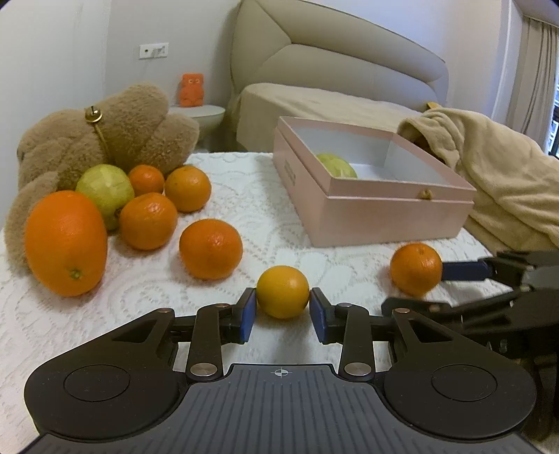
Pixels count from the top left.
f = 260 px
[request] From the camera's point of view, is the small yellow-orange fruit at pixel <282, 291> more than 0.07 meters away?
[reply] Yes.
[request] Please report how much more distance separates the camera from pixel <173, 81> than from the green fruit at pixel <104, 190>. Use m. Leave out the unit.
[reply] 1.068
[request] Farther one, the large orange at pixel <65, 241> or pixel <398, 23>?
[reply] pixel <398, 23>
[request] Seen from the camera, which is farther off, pixel <486, 209> or the brown plush bear at pixel <104, 136>?
[reply] pixel <486, 209>
